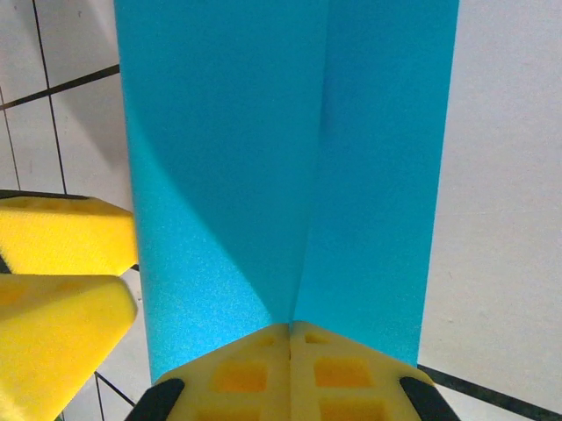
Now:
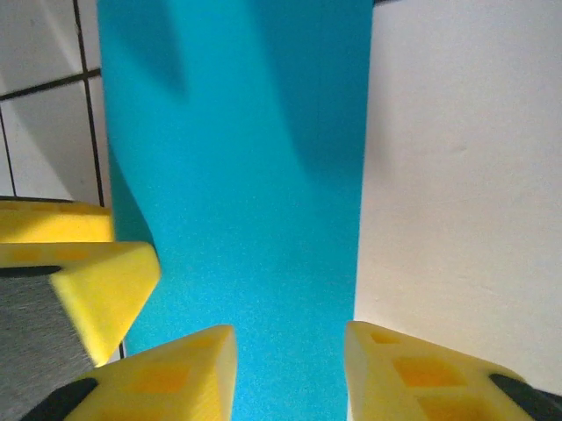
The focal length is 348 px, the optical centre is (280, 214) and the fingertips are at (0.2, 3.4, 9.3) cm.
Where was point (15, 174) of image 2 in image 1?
[65, 168]
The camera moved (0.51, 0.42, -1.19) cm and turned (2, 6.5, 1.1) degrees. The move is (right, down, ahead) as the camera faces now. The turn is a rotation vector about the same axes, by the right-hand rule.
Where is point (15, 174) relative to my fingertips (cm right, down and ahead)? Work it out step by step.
Same point in image 1: (65, 168)
Lens distortion: small
Corrected for the turn = (65, 168) rotated by (-2, -6.5, -1.1) degrees = (6, 182)
Shift in x = 6 - 15 = -9 px, too small to triangulate
Depth by eye ≈ 21.9 cm
Right of the camera ≈ -16.9 cm
Down from the camera ≈ -2.5 cm
Offset = (right, down, depth) - fingertips = (-16.9, -2.5, 21.9) - (0.2, 3.4, 9.3) = (-17.1, -5.9, 12.6) cm
Between the fingers? no
